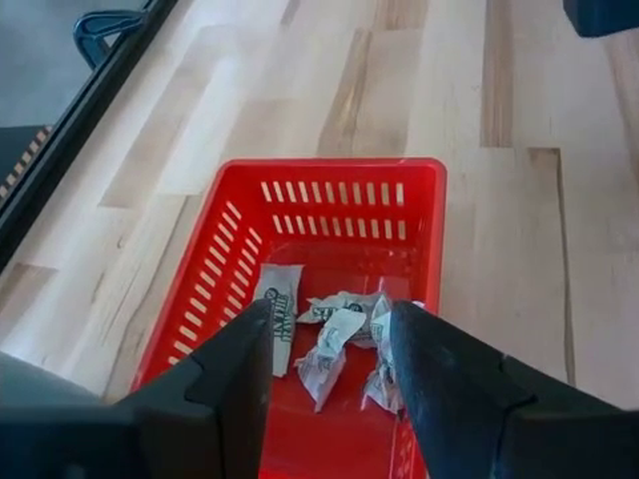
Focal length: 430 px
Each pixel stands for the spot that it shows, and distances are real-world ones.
Input: need distance the spot at (549, 166) to the spot at (475, 443)
Output: 22.1 centimetres
Input: the spot at (104, 209) further than 13 centimetres from cam
Output: yes
Input: Which is at less depth: the spot at (637, 254) or the spot at (233, 103)?
Output: the spot at (637, 254)
Input: Length of the straight line joining the spot at (233, 103) and the spot at (104, 209)?
Output: 13.0 centimetres
Input: How far is the spot at (466, 148) from where the picture was taken?
Output: 26.9 centimetres
Input: Which of the spot at (549, 166) and the spot at (475, 443) is at the greater distance from the camera?
Output: the spot at (549, 166)
Input: Between the spot at (637, 254) and the spot at (466, 148), what's the distance?
Output: 10.5 centimetres
